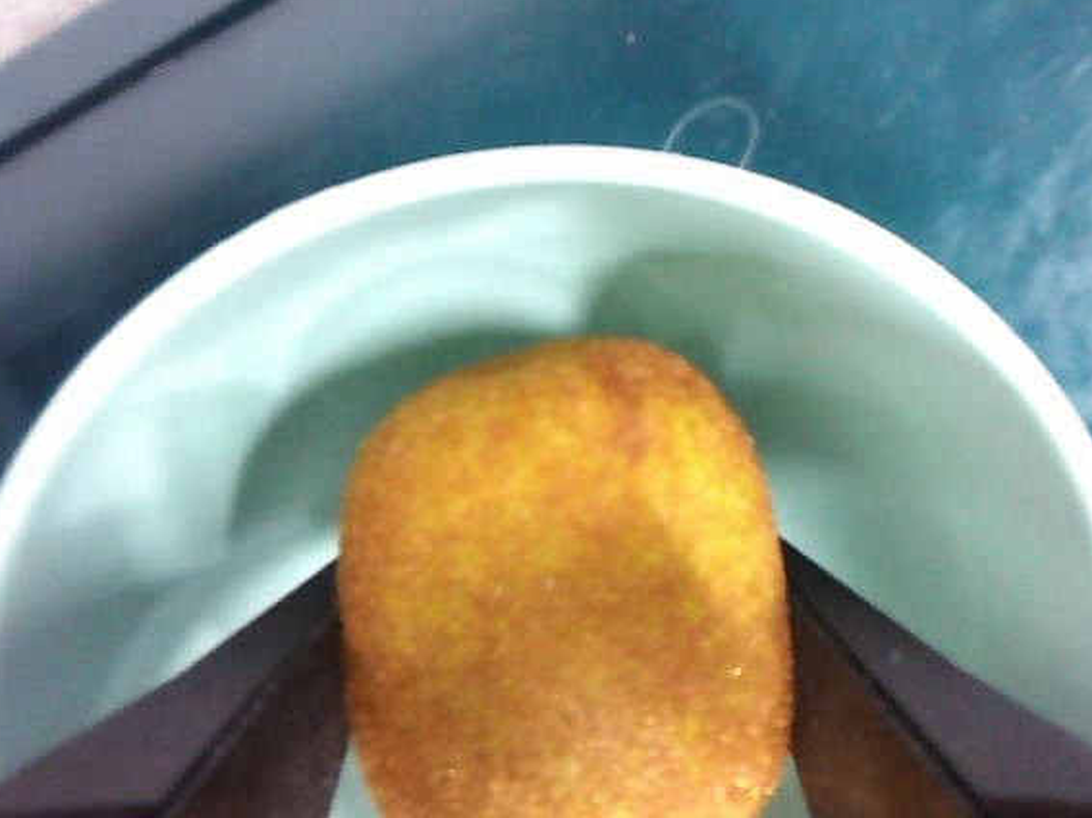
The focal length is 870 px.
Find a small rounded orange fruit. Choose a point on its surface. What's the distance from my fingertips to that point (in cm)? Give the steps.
Where the fingertips would meet: at (577, 566), depth ≈ 12.3 cm
Small rounded orange fruit: at (566, 577), depth ≈ 9.0 cm
Ahead = object depth − fingertip depth = 9.0 − 12.3 = -3.3 cm
Right of the fingertips ≈ -0.1 cm
Down from the fingertips ≈ -0.7 cm
Total distance = √(ahead² + right² + down²) = √((-3.3)² + (-0.1)² + (-0.7)²) = 3.4 cm
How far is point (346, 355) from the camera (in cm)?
11.5
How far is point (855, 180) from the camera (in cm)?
14.0
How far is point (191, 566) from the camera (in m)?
0.113
